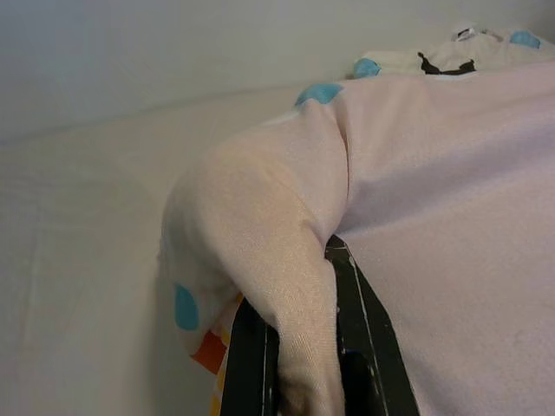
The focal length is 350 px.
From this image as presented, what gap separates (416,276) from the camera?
104 millimetres

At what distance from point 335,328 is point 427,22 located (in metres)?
1.122

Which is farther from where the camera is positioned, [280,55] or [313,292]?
[280,55]

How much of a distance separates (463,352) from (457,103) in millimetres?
88

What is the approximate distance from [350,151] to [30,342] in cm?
58.1

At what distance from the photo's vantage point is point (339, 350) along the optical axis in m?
0.066

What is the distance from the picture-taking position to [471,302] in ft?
0.314

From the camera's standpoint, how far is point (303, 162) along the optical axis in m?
0.109

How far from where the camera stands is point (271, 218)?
84mm

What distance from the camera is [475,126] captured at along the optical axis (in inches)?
4.80

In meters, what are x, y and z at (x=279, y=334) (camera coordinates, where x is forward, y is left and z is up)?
(0.067, 0.000, -0.024)

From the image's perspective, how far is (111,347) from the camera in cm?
48.7

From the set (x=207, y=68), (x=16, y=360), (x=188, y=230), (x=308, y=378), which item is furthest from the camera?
(x=207, y=68)

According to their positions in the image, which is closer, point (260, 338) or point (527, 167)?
point (260, 338)

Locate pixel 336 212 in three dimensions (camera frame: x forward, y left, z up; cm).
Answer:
(10.3, -1.6, -0.2)

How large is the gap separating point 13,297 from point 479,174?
0.672 metres

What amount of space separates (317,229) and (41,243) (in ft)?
2.325

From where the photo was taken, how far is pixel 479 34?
103.2 cm

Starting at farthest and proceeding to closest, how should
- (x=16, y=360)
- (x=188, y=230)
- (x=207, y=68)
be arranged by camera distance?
(x=207, y=68), (x=16, y=360), (x=188, y=230)

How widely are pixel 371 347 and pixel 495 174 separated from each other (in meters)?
0.089

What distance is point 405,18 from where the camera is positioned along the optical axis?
947mm

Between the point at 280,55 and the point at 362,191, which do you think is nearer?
the point at 362,191

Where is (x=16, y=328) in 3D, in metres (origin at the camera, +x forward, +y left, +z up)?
(0.523, 0.386, -0.177)
